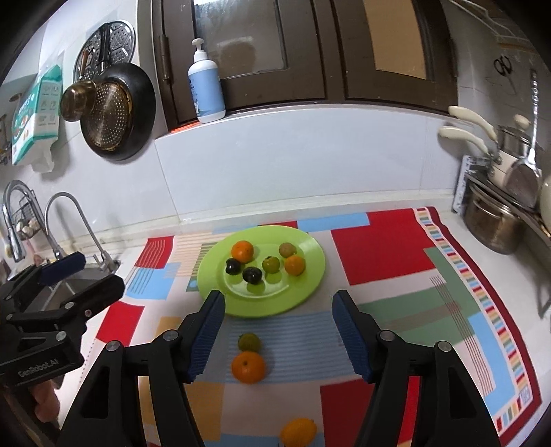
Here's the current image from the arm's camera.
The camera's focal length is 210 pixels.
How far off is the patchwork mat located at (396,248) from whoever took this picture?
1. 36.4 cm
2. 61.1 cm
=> 1
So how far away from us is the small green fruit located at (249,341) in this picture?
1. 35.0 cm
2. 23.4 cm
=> 2
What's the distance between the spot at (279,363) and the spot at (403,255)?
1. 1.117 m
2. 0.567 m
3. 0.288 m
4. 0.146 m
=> 3
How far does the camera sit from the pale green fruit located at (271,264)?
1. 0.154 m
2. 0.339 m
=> 2
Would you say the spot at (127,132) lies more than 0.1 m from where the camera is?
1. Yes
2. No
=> 1
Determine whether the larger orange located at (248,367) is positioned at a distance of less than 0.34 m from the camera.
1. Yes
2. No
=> 1
